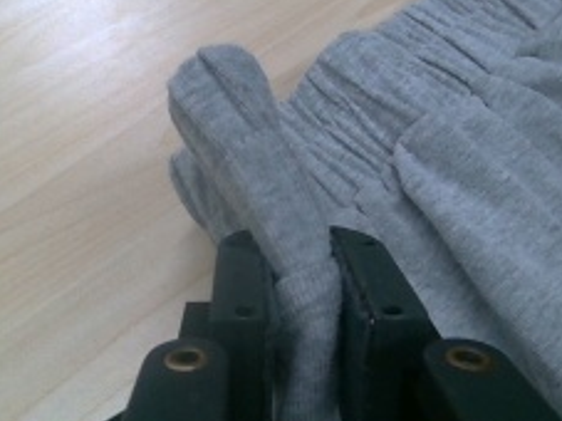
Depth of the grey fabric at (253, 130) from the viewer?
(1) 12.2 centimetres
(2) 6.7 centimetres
1
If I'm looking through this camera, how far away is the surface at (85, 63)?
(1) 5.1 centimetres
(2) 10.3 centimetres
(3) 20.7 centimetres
3
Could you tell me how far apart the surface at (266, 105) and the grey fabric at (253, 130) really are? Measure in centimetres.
1.2 centimetres.
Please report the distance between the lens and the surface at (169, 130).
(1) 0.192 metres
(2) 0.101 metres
1
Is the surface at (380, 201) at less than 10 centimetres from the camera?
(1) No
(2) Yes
1
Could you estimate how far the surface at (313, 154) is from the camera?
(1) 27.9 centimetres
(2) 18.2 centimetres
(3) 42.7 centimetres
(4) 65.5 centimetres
2
